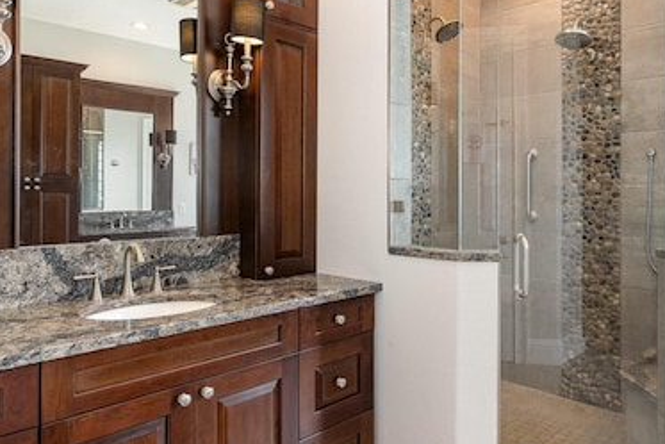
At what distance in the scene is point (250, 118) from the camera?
86.7 inches

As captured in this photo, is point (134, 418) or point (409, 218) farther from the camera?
point (409, 218)

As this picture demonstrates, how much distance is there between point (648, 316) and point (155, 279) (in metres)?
1.95

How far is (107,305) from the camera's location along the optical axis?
5.93ft

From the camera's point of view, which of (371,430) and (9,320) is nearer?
(9,320)

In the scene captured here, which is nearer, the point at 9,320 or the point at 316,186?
the point at 9,320

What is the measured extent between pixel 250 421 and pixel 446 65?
1.57 metres

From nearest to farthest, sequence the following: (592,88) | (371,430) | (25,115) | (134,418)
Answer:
(134,418) → (25,115) → (371,430) → (592,88)

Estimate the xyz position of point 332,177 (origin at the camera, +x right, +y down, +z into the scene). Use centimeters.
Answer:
(1, -20, 231)

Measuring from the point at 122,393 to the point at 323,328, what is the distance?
706 mm

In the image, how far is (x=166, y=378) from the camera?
152cm

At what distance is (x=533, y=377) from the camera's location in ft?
7.59

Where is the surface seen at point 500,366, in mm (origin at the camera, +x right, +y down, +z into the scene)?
(624, 530, 1889)

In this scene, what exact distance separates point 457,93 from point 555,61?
2.45 ft

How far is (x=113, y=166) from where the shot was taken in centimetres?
199

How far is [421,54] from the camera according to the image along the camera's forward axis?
214cm

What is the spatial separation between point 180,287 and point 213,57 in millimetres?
938

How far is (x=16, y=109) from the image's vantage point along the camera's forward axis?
1730mm

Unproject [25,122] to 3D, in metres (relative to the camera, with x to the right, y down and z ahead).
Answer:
(-0.98, -0.33, 1.76)

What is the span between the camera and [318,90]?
7.71 feet

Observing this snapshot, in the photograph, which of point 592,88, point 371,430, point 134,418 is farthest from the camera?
point 592,88

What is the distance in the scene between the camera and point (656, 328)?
196 cm

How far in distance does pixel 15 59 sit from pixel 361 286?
1.39 m
